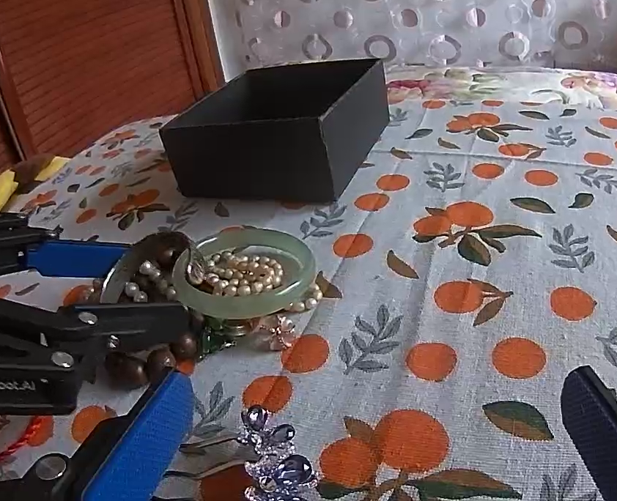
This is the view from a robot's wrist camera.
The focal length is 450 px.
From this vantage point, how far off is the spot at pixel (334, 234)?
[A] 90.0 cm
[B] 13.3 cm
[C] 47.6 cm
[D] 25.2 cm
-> D
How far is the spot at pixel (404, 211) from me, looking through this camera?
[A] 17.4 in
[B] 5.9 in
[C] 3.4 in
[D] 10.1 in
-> D
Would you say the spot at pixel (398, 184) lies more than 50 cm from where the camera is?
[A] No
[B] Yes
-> A
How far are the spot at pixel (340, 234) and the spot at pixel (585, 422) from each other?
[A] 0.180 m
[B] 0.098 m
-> A
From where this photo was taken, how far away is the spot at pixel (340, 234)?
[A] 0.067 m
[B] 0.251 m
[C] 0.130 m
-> B
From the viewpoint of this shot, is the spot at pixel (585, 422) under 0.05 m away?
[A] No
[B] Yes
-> A
